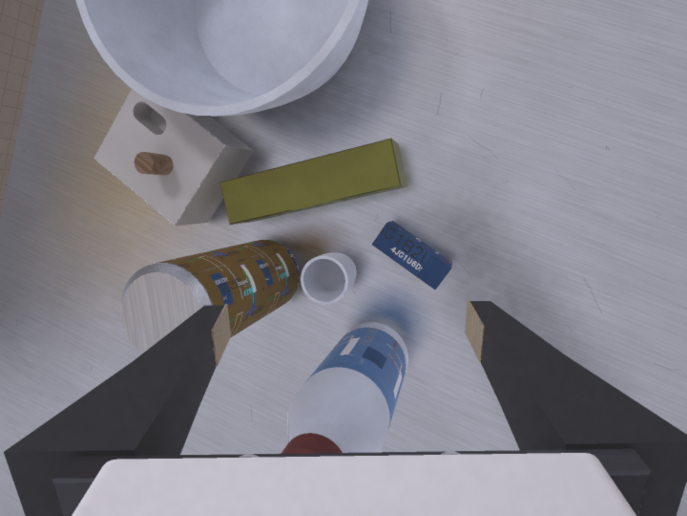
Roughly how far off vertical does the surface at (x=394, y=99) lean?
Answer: Around 90°.
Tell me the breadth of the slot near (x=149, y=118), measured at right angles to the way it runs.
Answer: Around 1.3 cm.
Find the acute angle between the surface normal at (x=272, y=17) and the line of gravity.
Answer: Around 0°.
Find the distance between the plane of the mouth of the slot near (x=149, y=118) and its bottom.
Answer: Around 1.9 cm.
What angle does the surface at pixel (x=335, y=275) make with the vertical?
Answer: Around 90°.
